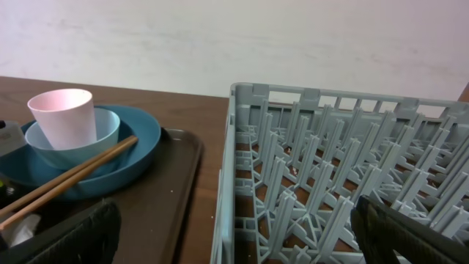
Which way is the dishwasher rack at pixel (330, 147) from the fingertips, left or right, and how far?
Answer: Looks like 16.0 centimeters right.
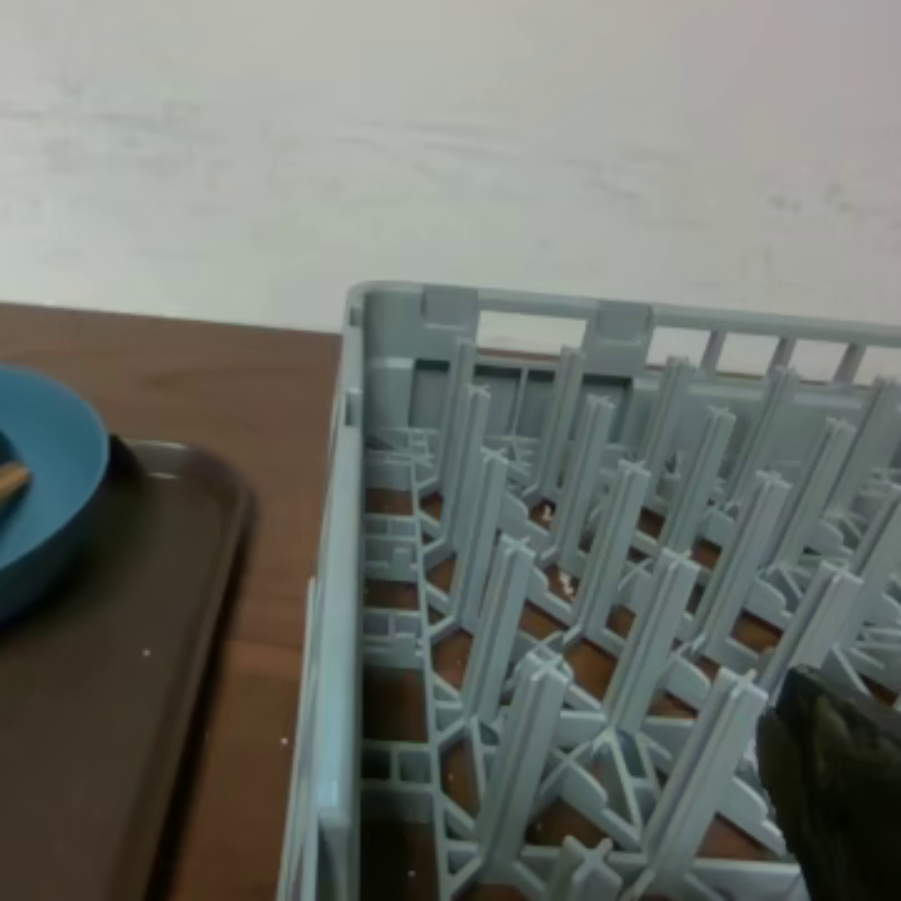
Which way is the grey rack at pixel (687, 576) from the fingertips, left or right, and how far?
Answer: Looks like 10.6 centimeters right.
